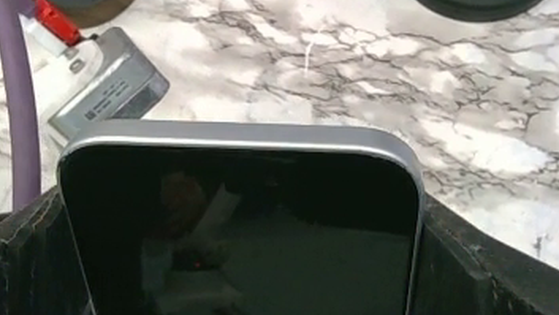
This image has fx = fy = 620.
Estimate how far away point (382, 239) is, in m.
0.118
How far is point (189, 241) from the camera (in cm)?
12.2
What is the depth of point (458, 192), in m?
0.366
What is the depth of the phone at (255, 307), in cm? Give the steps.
True span ≈ 6.9 cm
Edges: (89, 307), (414, 307)
Span in pixels = 414 − 89 = 325 px
Depth = focal length × true span / span in pixels = 620 × 6.9 / 325 = 13.2 cm
